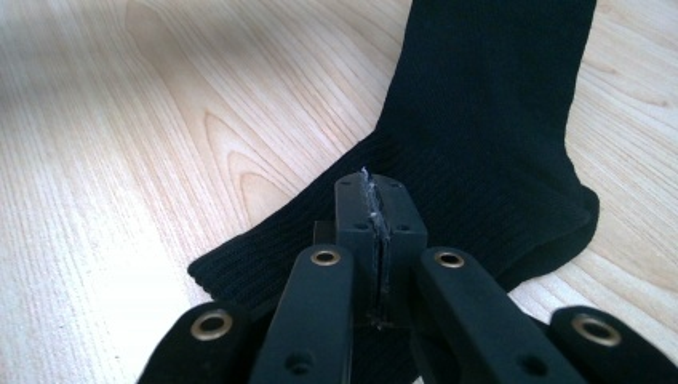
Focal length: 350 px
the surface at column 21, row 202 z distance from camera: 156 millimetres
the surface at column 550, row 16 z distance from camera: 186 millimetres
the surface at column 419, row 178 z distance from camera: 161 millimetres
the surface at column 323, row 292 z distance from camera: 65 millimetres
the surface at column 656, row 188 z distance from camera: 169 millimetres
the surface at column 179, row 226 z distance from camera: 152 millimetres
